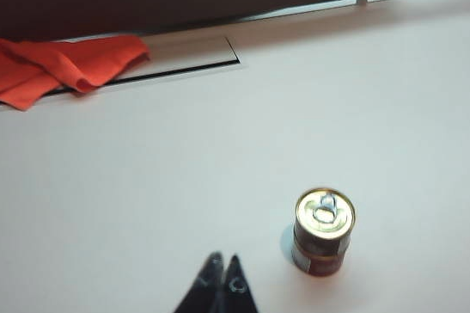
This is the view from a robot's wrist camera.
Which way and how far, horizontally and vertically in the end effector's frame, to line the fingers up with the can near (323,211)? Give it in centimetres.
right by 6, down by 17
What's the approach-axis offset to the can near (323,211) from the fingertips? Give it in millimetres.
206
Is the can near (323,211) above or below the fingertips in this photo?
above
